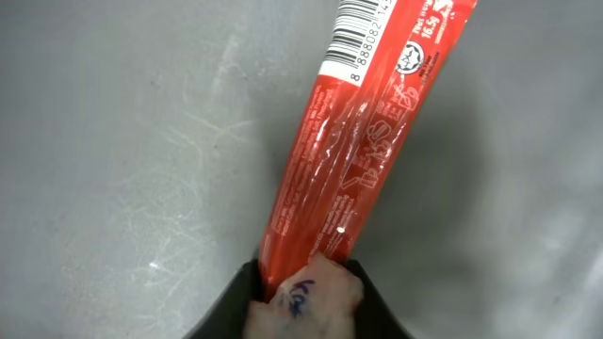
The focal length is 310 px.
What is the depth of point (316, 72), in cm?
8.7
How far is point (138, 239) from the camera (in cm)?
9.7
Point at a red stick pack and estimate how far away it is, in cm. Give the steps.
Position in the image: (394, 36)
Edge pixels: (304, 114), (394, 160)
Span in the image = √((394 - 304)² + (160 - 114)²) = 101 px
True span ≈ 2.6 cm
Depth = focal length × true span / span in the image = 310 × 2.6 / 101 = 8.0 cm
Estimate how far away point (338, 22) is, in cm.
7.6
